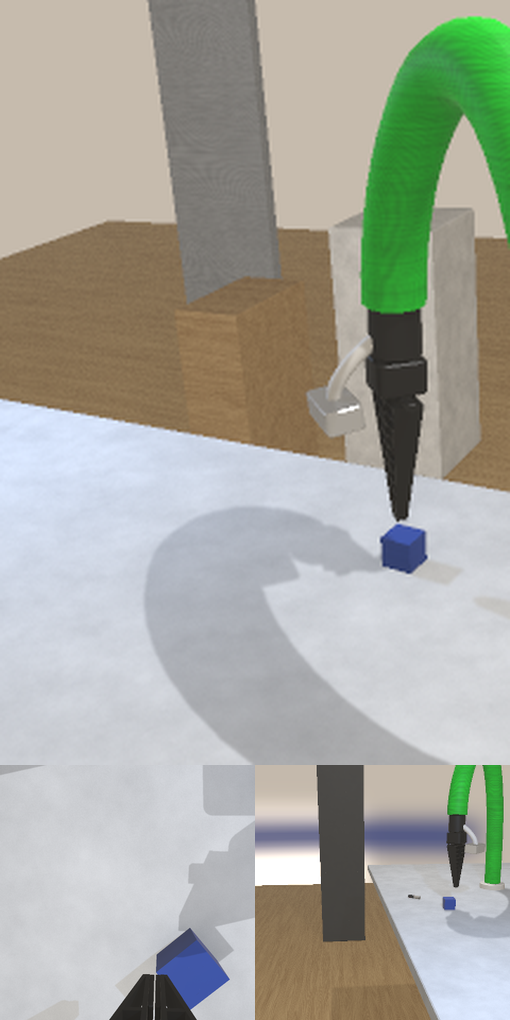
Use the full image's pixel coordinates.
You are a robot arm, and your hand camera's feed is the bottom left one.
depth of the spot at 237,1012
16.6 centimetres
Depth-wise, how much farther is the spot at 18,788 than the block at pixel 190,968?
3.9 centimetres
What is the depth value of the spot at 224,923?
16.3 centimetres
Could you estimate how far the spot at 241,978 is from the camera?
16.4 centimetres
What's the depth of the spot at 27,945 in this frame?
18.5 centimetres
